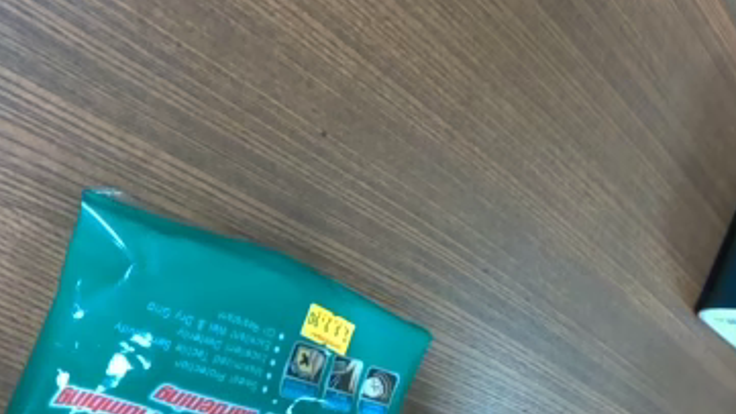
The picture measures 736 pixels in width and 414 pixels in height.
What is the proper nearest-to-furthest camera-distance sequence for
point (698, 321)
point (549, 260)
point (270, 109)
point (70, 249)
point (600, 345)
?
point (70, 249)
point (270, 109)
point (549, 260)
point (600, 345)
point (698, 321)

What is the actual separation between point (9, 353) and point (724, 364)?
0.410 metres

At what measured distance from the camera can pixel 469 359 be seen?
0.981ft

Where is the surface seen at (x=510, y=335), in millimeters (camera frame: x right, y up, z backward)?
(69, -62, -311)

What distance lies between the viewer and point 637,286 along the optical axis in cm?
35.8

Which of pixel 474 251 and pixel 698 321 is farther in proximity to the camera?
pixel 698 321

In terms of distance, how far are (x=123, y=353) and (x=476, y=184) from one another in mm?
159

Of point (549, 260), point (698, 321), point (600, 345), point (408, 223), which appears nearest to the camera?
point (408, 223)

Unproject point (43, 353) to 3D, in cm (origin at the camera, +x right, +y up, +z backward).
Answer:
(-9.6, -4.4, -19.9)

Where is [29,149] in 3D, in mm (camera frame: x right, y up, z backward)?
(-98, 16, -201)

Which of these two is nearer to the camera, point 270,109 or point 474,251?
point 270,109

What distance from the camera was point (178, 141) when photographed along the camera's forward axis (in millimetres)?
223

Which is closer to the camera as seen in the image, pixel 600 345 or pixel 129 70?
pixel 129 70

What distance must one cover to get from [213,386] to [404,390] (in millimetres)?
80

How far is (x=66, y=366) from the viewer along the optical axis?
0.654 feet

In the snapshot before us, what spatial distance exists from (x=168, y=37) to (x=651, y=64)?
24.7cm

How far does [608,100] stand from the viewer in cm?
32.9

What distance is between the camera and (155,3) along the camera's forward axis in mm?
215

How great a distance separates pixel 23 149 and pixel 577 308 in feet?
0.844

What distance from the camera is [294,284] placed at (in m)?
0.233

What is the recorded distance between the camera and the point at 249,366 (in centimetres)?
22.2

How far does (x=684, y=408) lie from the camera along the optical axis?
398 mm

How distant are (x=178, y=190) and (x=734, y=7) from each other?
0.331 m
